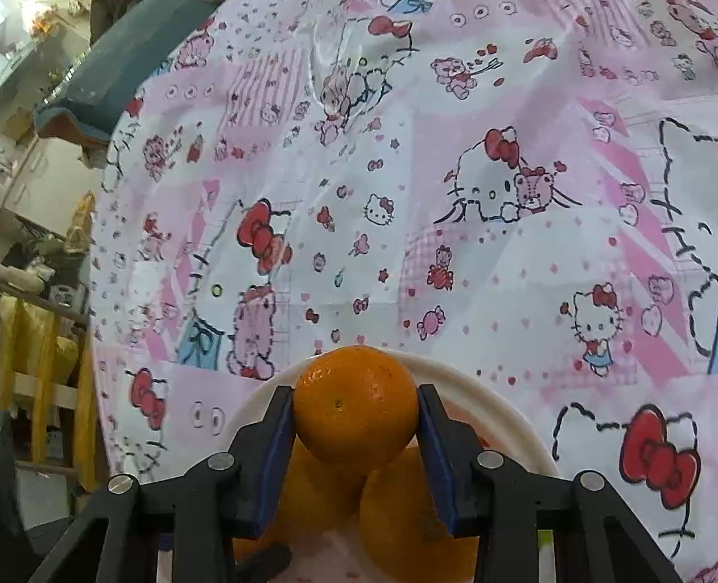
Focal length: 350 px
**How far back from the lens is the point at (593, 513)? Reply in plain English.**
The photo places the point at (593, 513) at a depth of 5.0 cm.

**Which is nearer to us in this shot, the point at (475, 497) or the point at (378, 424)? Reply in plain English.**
Between the point at (475, 497) and the point at (378, 424), the one that comes first in depth is the point at (475, 497).

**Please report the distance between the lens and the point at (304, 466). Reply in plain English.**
The z-distance from the camera to the point at (304, 466) is 12.6 cm.

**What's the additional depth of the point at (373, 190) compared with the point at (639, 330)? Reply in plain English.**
Behind the point at (639, 330), at a greater camera distance, sits the point at (373, 190), by 8.0 cm.

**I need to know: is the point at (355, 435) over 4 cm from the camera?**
yes

